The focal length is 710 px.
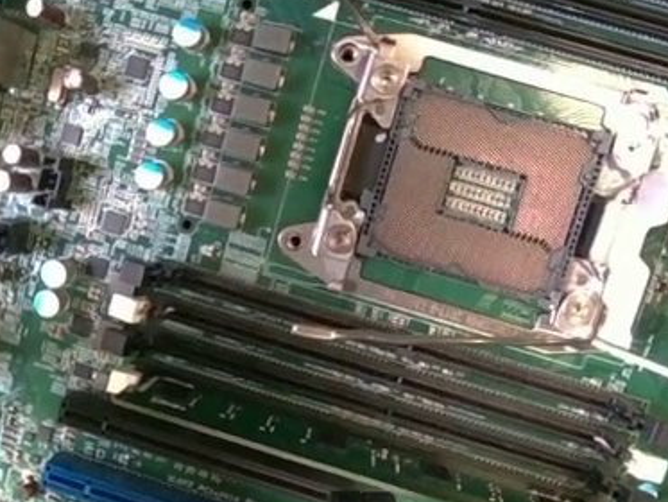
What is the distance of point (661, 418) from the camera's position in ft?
0.685

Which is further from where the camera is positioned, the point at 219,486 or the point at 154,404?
the point at 219,486

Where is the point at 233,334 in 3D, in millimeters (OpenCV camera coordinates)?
(-30, 25, 208)

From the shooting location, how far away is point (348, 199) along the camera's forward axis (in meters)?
0.206

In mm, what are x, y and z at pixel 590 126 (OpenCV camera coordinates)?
(73, -35, 202)

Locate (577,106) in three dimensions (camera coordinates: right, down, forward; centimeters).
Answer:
(6.9, -4.1, 20.2)

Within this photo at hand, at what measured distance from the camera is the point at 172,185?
209 mm

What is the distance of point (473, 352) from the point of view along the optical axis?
8.18 inches

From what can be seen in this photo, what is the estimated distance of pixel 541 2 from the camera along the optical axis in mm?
196

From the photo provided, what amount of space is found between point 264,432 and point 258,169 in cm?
7.5

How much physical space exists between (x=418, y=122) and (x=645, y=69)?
2.51 inches

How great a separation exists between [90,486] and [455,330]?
0.118 m

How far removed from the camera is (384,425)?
0.212 m

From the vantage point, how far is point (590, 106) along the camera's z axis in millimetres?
202

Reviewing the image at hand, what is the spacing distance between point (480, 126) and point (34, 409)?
0.161 metres

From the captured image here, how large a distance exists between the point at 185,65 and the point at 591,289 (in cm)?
13.4

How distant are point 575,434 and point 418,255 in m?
0.068

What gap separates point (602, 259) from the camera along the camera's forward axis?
0.199 m

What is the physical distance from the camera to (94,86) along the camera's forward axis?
205 millimetres

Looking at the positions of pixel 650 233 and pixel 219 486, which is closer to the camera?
pixel 650 233
